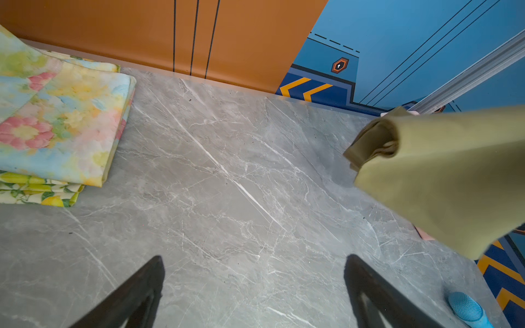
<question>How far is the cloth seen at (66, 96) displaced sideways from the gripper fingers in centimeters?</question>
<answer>26.7 cm to the left</answer>
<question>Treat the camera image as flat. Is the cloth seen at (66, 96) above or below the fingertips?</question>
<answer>above</answer>
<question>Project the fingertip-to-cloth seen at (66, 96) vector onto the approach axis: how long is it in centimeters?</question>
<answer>roughly 20.7 cm</answer>
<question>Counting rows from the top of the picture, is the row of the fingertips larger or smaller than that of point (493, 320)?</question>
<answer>smaller</answer>
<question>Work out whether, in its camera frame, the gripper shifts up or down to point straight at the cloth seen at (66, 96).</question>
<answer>up</answer>
